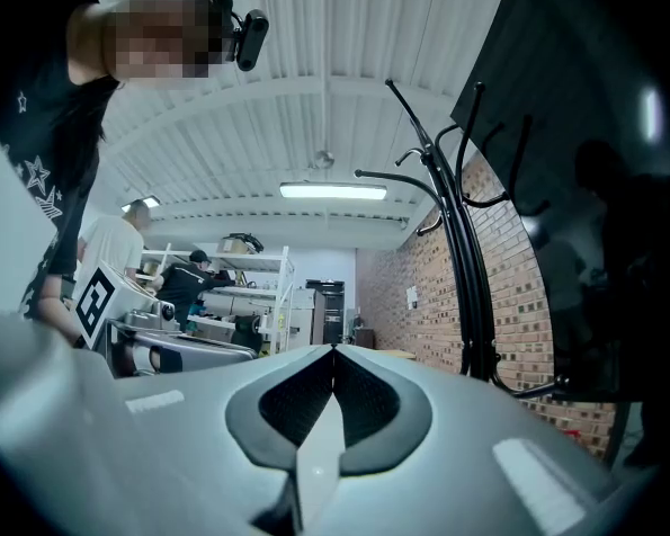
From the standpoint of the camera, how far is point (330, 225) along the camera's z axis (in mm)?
2638

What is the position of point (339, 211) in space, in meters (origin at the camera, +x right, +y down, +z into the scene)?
(0.065, -0.856, 2.469)

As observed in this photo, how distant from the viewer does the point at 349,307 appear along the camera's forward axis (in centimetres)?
442.0

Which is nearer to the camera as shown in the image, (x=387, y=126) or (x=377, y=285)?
(x=387, y=126)

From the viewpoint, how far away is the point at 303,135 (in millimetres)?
1413

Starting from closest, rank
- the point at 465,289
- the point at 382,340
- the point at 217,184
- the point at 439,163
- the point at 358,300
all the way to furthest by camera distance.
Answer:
1. the point at 465,289
2. the point at 439,163
3. the point at 217,184
4. the point at 382,340
5. the point at 358,300

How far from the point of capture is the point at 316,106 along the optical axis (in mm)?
1133

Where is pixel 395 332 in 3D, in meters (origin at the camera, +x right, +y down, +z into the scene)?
(0.974, 1.049, 2.551)

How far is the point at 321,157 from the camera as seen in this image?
130.7 centimetres

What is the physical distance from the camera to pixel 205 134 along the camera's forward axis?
125.8 cm

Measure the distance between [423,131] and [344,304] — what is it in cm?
436.9

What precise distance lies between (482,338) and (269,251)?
328.0 cm

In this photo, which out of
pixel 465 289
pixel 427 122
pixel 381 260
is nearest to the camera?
pixel 465 289

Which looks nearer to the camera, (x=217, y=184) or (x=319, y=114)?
(x=319, y=114)

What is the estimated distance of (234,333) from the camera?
4.506 ft

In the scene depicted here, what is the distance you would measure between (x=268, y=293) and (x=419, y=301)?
1781mm

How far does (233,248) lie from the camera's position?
1.918 metres

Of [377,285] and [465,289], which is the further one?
[377,285]

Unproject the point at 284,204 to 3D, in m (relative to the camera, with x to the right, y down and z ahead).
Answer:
(-0.757, -0.944, 2.383)

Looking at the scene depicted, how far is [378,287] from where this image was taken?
3.607 meters

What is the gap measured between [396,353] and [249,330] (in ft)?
6.251

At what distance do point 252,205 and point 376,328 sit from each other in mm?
3303

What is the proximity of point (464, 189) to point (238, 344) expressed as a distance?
2.378 meters
